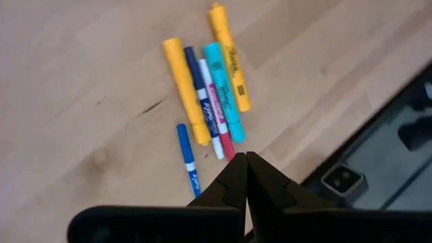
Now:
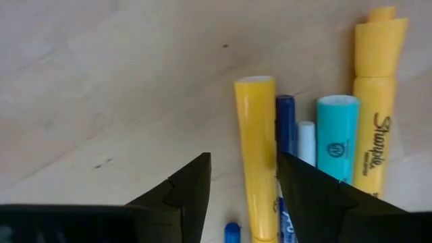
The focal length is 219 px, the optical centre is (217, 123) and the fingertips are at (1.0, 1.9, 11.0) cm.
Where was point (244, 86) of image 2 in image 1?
[167, 43]
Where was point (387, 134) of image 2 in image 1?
[236, 55]
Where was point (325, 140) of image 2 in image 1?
[210, 62]
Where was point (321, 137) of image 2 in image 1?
[208, 62]
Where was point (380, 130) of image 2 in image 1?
[231, 53]
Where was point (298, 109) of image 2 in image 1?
[195, 53]
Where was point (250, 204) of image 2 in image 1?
[185, 106]
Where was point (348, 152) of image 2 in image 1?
[221, 65]
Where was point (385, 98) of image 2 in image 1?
[227, 39]
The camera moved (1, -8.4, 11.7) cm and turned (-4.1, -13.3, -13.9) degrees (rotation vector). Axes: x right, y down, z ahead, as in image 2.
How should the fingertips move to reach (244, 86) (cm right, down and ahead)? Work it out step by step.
Match in image 1: (167, 43)
Lens distortion: small
With the camera's turn undone = (167, 43) rotated by (4.1, 13.3, 13.9) degrees = (240, 22)
Parallax in y = 22 − 86 = -64 px
Pixels from centre = 22 − 123 = -101 px
Depth = (focal length × move down − pixels from centre × move ahead) / parallax = (219 × (-8.4) − (-101) × 11.7) / (-64) = (-1839.6 − (-1181.7)) / (-64) = -657.9 / (-64) = 10.3 cm
Right of the camera = (x − centre x) × depth / focal length = (244 − 217) × 10.3 / 219 = 1.3 cm
Down from the camera = (y − centre y) × depth / focal length = (86 − 123) × 10.3 / 219 = -1.7 cm
From the fingertips = (right, down, depth) − fingertips = (1.3, -1.7, 10.3) − (1.0, 1.9, 11.0) = (0.3, -3.6, -0.7) cm
Between the fingers? no
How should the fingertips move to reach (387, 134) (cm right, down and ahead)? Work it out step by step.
Match in image 1: (236, 55)
Lens distortion: small
With the camera's turn undone = (236, 55) rotated by (4.1, 13.3, 13.9) degrees = (310, 47)
Parallax in y = 47 − 134 = -87 px
Pixels from centre = 47 − 123 = -76 px
Depth = (focal length × move down − pixels from centre × move ahead) / parallax = (219 × (-8.4) − (-76) × 11.7) / (-87) = (-1839.6 − (-889.2)) / (-87) = -950.4 / (-87) = 10.9 cm
Right of the camera = (x − centre x) × depth / focal length = (387 − 217) × 10.9 / 219 = 8.5 cm
Down from the camera = (y − centre y) × depth / focal length = (134 − 123) × 10.9 / 219 = 0.5 cm
From the fingertips = (right, down, depth) − fingertips = (8.5, 0.5, 10.9) − (1.0, 1.9, 11.0) = (7.5, -1.4, -0.1) cm
Between the fingers? no
